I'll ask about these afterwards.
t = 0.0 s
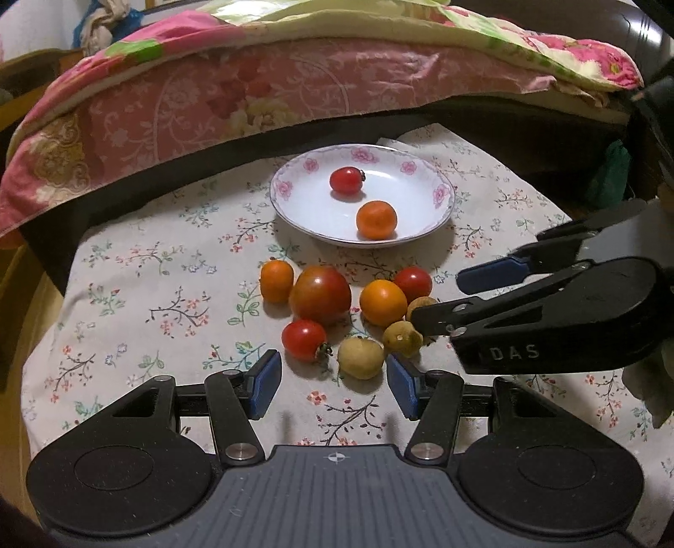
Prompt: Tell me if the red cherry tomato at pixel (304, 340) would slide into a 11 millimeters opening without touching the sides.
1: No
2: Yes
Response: 1: No

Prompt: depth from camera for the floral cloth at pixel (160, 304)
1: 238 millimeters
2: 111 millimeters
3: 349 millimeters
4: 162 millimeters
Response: 1: 238 millimeters

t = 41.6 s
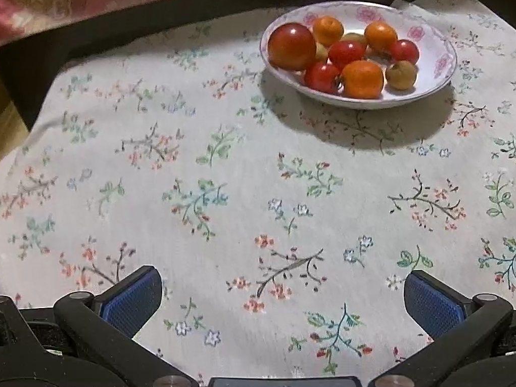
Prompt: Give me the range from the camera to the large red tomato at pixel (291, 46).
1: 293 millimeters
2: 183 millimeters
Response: 1: 293 millimeters

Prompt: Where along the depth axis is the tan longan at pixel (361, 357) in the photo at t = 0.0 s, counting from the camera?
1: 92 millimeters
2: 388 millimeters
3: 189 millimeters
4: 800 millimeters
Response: 3: 189 millimeters

